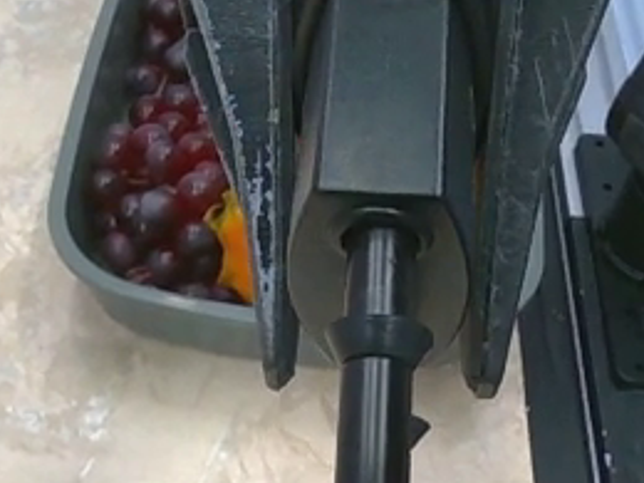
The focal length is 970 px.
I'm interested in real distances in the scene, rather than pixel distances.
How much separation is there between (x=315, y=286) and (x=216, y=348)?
0.385m

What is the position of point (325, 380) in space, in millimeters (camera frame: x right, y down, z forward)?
(2, 75, 520)

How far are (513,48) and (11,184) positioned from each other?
0.494 meters

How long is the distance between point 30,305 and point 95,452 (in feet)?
0.321

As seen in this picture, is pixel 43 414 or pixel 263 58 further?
pixel 43 414

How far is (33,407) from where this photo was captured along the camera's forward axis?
0.494 m

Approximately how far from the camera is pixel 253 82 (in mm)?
147

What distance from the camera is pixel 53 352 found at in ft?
1.697

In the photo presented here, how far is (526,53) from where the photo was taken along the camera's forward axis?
5.72 inches

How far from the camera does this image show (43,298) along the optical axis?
54.0cm

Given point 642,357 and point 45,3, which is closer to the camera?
point 642,357

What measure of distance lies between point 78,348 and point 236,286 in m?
0.095

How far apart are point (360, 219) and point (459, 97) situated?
0.022m

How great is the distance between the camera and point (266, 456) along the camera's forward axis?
0.486 meters

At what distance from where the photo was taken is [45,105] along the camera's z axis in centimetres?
63.8

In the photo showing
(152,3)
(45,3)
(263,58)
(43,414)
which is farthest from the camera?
(45,3)

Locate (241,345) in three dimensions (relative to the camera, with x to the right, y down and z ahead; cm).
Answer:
(-4.1, 5.4, 50.4)

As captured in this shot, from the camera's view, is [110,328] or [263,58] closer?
[263,58]

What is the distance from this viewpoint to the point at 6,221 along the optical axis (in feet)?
1.881

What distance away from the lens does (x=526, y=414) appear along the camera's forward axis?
20.42 inches

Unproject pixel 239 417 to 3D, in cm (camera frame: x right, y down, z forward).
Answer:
(-4.3, 9.1, 50.0)

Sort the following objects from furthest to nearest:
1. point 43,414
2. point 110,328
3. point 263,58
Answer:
point 110,328 → point 43,414 → point 263,58
